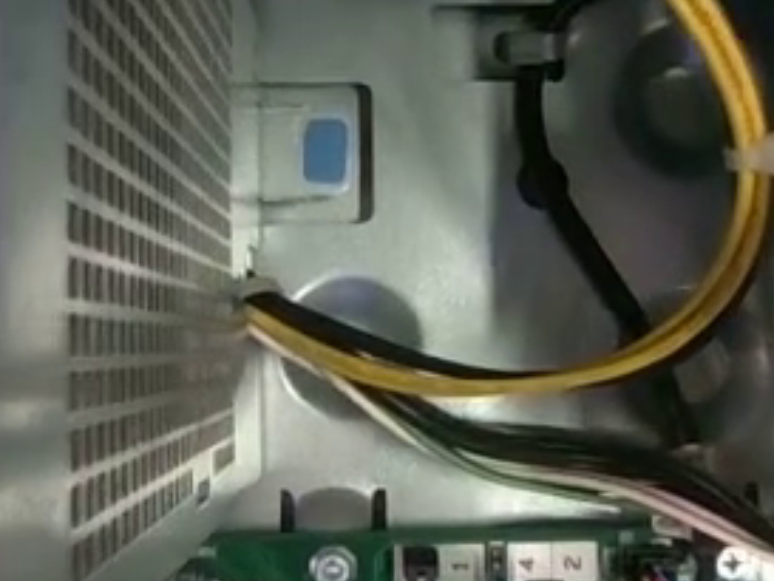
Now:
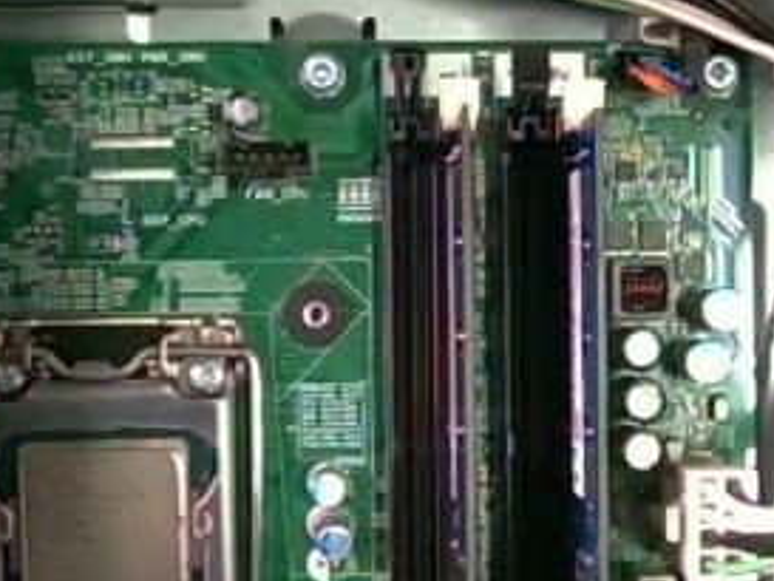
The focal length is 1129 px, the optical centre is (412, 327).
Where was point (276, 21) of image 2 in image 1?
[286, 495]
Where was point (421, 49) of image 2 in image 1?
[432, 543]
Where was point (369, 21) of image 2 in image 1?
[380, 494]
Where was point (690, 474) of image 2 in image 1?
out of view
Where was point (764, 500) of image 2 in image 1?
out of view
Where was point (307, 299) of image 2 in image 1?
out of view
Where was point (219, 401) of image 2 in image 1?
out of view
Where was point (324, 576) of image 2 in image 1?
out of view
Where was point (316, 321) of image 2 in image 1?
out of view
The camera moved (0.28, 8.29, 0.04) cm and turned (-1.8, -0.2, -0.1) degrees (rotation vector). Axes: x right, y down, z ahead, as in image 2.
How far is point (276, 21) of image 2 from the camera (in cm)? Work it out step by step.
Match in image 1: (286, 495)
Lens distortion: small
Corrected for the turn = (286, 495) rotated by (1.8, 0.2, 0.1) degrees = (290, 459)
Disparity in y = 459 - 21 = 438 px
Pixels from centre = 459 - 327 = 132 px
Depth = (focal length × move down - pixels from centre × move ahead) / disparity = (1129 × 8.29 - 132 × 0.04) / 438 = (9359.41 - 5.28) / 438 = 9354.13 / 438 = 21.4 cm
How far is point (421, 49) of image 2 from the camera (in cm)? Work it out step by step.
Match in image 1: (432, 543)
Lens distortion: small
Corrected for the turn = (432, 543) rotated by (1.8, 0.2, 0.1) degrees = (435, 506)
Disparity in y = 506 - 49 = 457 px
Pixels from centre = 506 - 327 = 179 px
Depth = (focal length × move down - pixels from centre × move ahead) / disparity = (1129 × 8.29 - 179 × 0.04) / 457 = (9359.41 - 7.16) / 457 = 9352.25 / 457 = 20.5 cm
